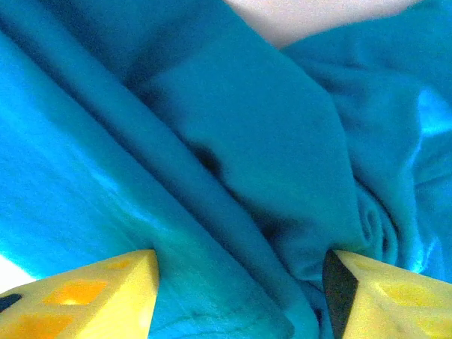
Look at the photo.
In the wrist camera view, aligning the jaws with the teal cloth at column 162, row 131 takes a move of 2.1 centimeters to the left and 4.5 centimeters up.
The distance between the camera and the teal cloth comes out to 7.6 centimeters.
